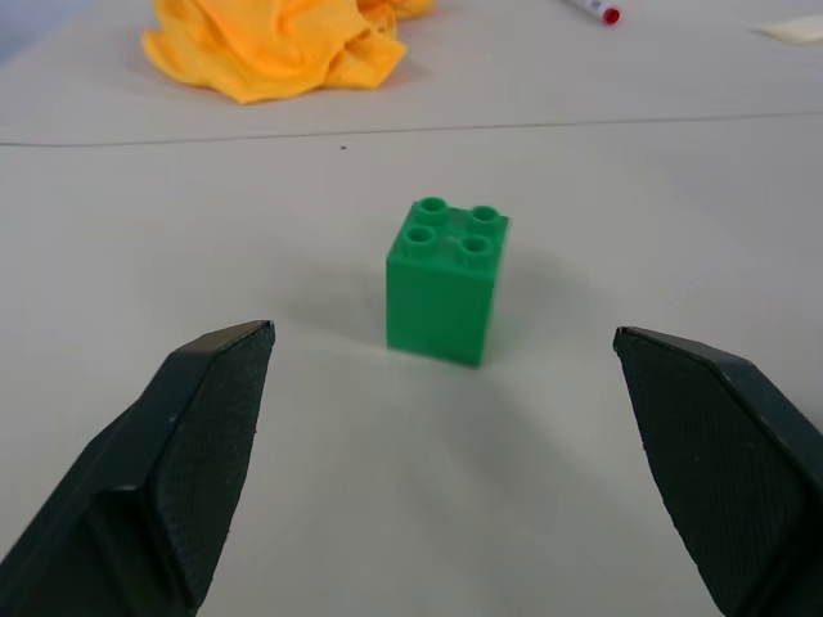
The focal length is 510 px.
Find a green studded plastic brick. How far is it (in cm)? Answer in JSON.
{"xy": [443, 279], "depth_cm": 14.9}
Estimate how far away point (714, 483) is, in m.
0.070
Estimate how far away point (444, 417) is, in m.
0.145
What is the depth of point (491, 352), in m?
0.166
